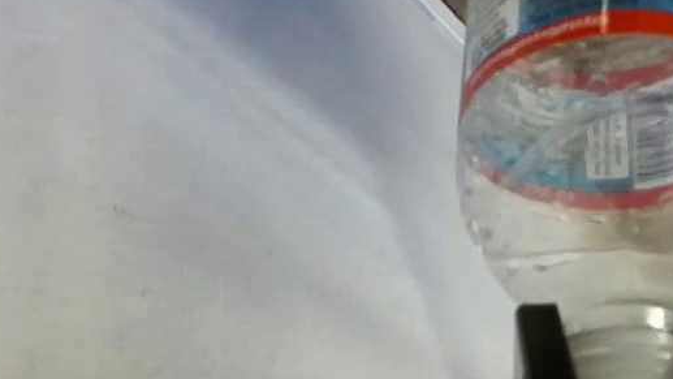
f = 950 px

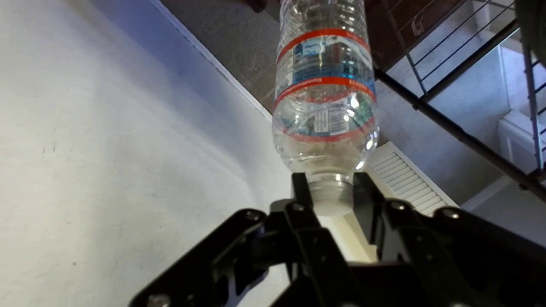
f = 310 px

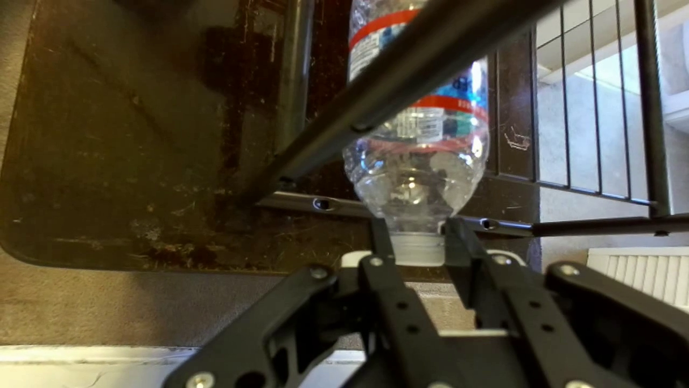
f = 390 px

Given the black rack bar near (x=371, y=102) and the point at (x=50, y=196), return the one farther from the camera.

The point at (x=50, y=196), it's more distant.

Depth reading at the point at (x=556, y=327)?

It's about 3.5 inches away.

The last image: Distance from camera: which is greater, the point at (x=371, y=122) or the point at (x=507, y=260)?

I think the point at (x=507, y=260).

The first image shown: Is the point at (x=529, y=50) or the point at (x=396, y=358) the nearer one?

The point at (x=529, y=50), it seems.

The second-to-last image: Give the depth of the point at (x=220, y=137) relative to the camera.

26.4 inches or so.

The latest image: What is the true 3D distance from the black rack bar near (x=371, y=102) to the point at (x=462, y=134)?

Close to 2.8 inches.

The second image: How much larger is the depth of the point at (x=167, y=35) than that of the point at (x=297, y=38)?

Something like 28.5 inches.

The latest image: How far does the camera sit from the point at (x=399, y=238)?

Looks like 6.3 inches.

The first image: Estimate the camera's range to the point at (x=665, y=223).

It's 6.5 inches away.

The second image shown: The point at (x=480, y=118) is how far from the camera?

87.2 inches, roughly.

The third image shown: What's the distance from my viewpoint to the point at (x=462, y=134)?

I'd estimate 6.1 inches.

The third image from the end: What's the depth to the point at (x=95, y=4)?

It's roughly 19.6 inches from the lens.

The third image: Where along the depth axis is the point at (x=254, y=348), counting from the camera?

3.5 inches from the camera.

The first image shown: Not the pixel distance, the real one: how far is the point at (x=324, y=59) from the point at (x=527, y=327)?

Looks like 25.1 inches.

